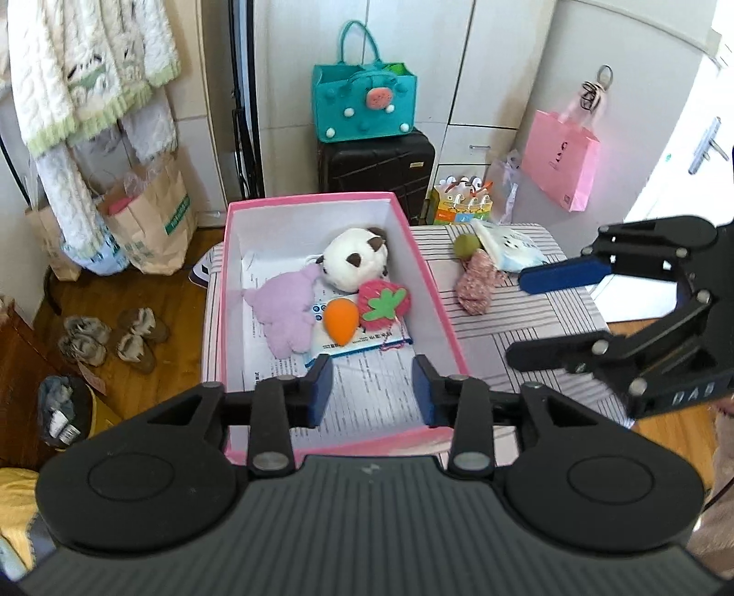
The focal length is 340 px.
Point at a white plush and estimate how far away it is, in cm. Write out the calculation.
Pixel: (355, 257)
Endpoints: (324, 276), (384, 242)
Span in the image = sqrt((384 - 324)^2 + (276 - 242)^2) = 69 px
True span: about 8.4 cm
Distance from the camera = focal length * true span / span in the image = 340 * 8.4 / 69 = 41.4 cm
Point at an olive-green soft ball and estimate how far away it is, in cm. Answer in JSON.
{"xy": [467, 243], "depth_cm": 47.6}
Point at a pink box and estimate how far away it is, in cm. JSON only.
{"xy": [274, 232], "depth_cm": 42.1}
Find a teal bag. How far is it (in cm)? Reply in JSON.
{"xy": [355, 100], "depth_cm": 83.9}
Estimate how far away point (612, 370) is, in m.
0.112
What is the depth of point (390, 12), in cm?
79.0
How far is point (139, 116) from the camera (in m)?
0.817
